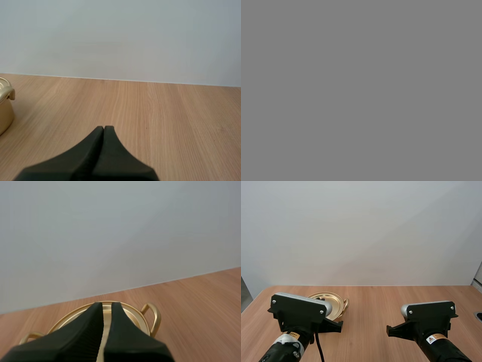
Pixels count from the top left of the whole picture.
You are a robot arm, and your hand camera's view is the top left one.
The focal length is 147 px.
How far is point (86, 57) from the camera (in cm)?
41.4
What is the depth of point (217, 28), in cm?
33.2
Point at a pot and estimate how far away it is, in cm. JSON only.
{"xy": [4, 108], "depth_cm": 25.2}
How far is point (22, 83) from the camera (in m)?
0.427
